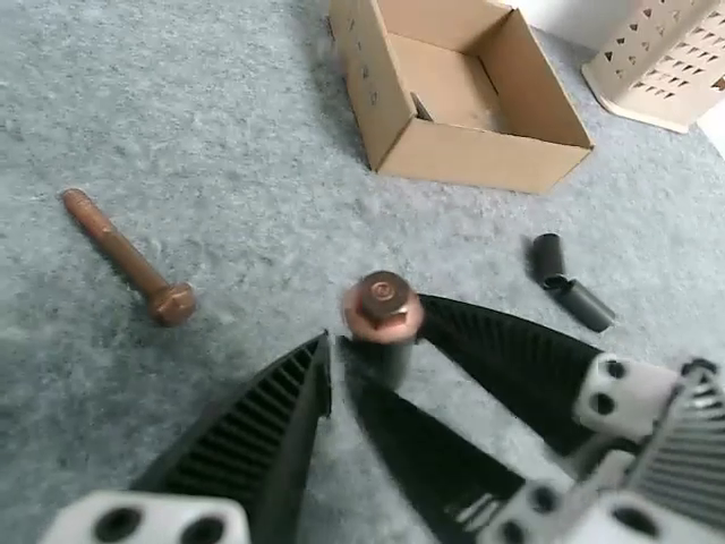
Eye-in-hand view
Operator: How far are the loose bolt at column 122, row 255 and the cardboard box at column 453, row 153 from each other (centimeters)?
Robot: 19.7
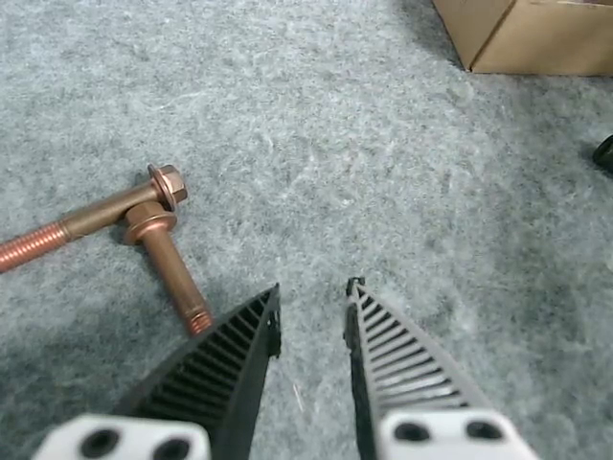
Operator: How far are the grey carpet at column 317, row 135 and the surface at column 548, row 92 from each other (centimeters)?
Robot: 15.7
